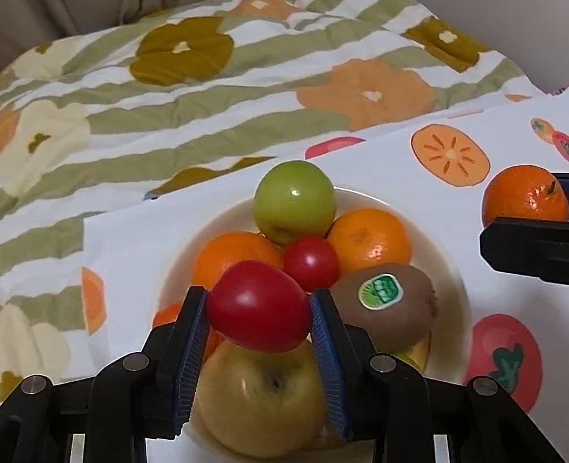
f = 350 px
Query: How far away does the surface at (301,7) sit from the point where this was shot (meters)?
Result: 0.922 meters
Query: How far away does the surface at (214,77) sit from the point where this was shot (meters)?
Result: 0.701 meters
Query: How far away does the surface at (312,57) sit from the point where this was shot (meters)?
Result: 0.691 meters
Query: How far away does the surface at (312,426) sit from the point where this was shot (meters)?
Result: 0.150 meters
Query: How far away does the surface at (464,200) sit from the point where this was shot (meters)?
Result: 0.282 meters
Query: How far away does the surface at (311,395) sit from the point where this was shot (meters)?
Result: 0.151 meters
